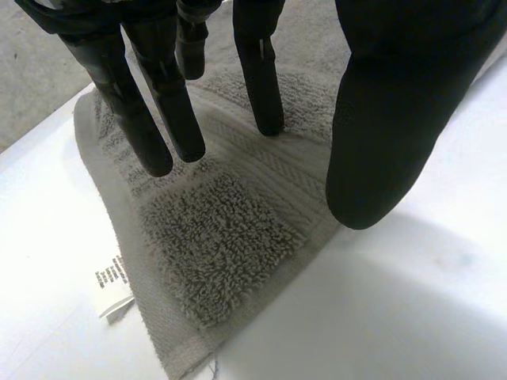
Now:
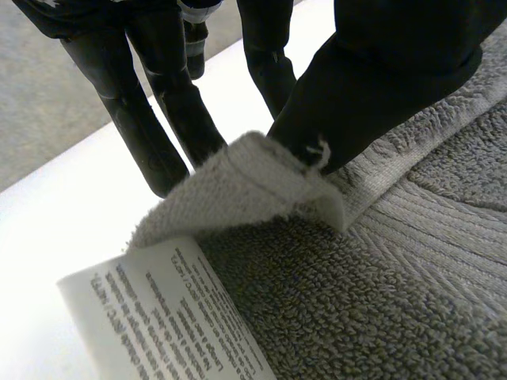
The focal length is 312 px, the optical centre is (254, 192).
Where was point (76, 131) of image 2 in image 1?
[27, 119]
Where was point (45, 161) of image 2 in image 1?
[1, 149]
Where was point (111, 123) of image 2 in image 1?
[59, 108]
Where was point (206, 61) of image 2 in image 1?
hidden
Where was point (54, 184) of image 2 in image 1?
[12, 164]
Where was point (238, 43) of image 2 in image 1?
hidden
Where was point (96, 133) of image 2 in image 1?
[46, 119]
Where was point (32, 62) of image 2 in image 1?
out of view
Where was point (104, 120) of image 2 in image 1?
[53, 107]
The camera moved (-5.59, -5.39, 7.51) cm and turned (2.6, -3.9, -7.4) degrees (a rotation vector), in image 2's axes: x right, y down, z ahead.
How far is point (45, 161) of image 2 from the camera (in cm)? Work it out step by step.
Same point in image 1: (1, 149)
Lens distortion: small
Corrected for the turn = (1, 149) rotated by (-2.6, 3.9, 7.4) degrees = (42, 136)
Parallax in y = 136 - 161 = -25 px
Pixels from centre = 136 - 192 = -56 px
Depth = (focal length * move down - pixels from centre * move ahead) / parallax = (312 * (-5.39) - (-56) * 7.51) / (-25) = (-1681.68 - (-420.56)) / (-25) = -1261.12 / (-25) = 50.4 cm
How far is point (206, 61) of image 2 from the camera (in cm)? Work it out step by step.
Same point in image 1: hidden, so can't triangulate
Depth by eye ≈ 59.2 cm
